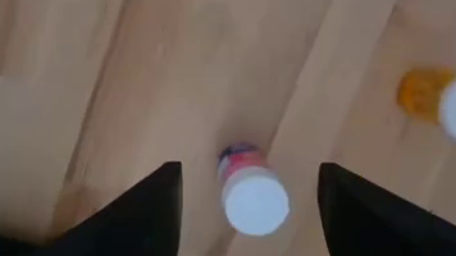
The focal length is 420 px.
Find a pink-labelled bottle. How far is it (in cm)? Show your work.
Position in the image: (255, 193)
Opposite edges: (223, 207), (274, 174)
Size in pixels = sqrt((274 - 223)^2 + (207 - 174)^2) = 61 px
True size: about 3.6 cm
Depth = focal length * true size / size in pixels = 420 * 3.6 / 61 = 24.8 cm
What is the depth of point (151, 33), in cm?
29.6
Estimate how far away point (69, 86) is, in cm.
30.0
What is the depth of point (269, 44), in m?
0.304
